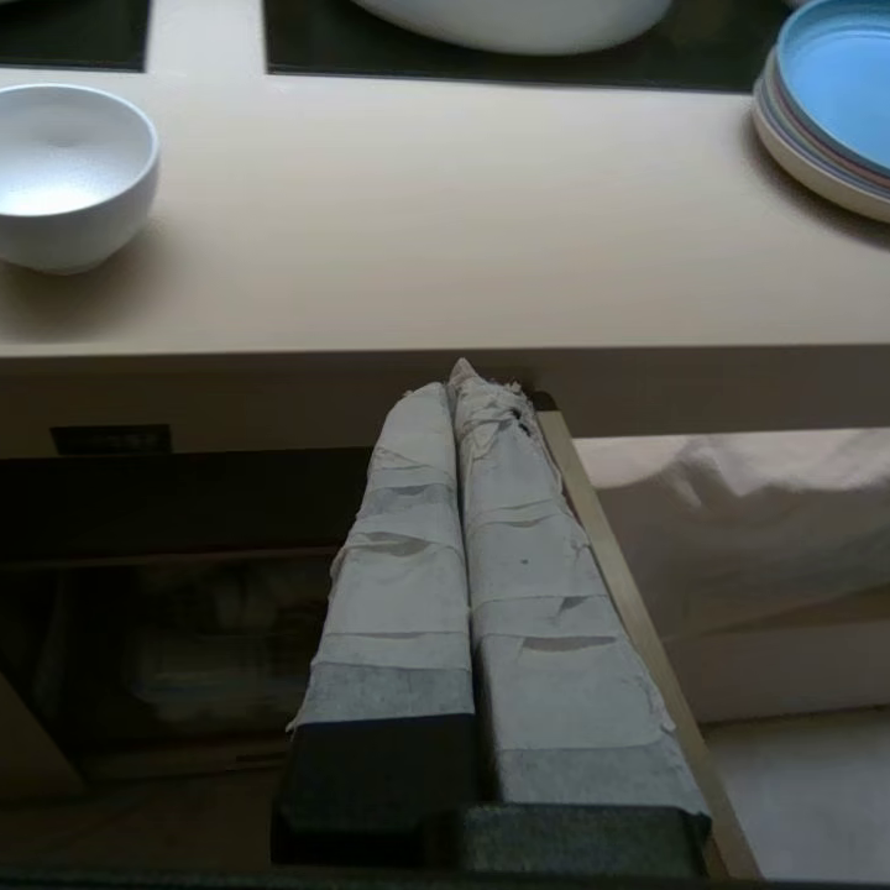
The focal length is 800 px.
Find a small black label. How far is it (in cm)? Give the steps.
Location: (109, 438)
Edges: (53, 440), (172, 440)
Size in pixels = 172 − 53 = 119 px
Real size ≈ 6.8 cm
Distance from the camera = focal length × real size / size in pixels = 800 × 6.8 / 119 = 45.7 cm
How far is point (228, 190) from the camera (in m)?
0.495
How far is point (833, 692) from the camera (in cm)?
123.6
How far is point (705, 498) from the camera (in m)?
0.797
